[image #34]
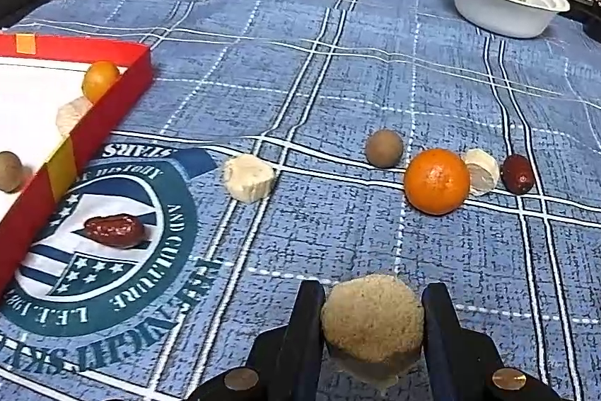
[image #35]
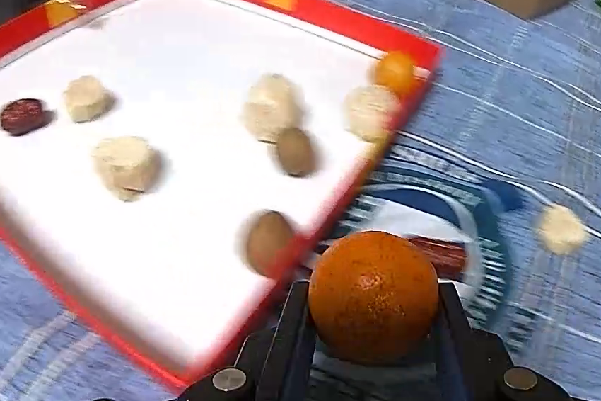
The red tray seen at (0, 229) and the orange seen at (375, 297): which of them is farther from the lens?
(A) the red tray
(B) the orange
(A)
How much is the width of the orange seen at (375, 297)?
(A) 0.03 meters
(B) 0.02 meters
(A)
